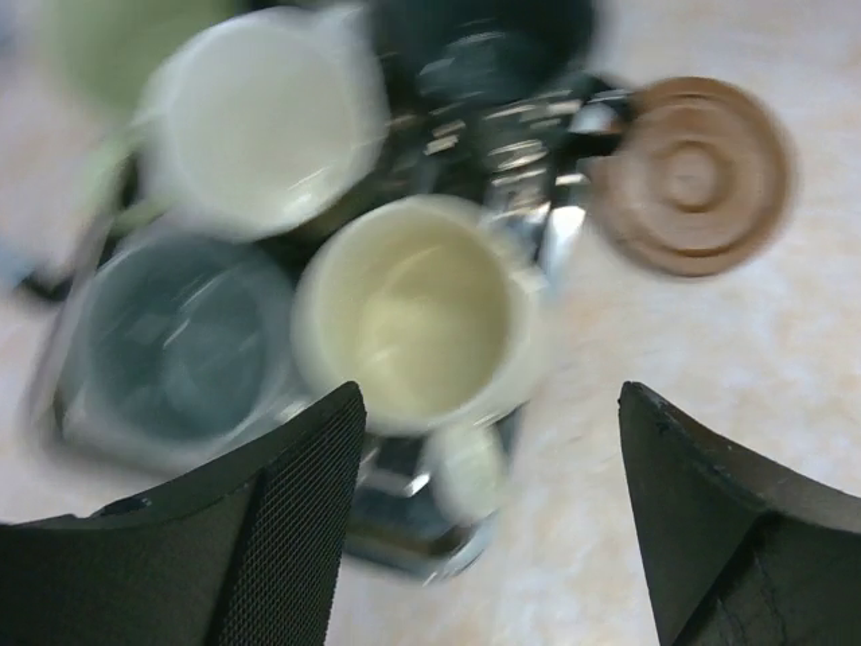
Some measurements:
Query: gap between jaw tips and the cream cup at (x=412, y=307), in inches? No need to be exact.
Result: 7
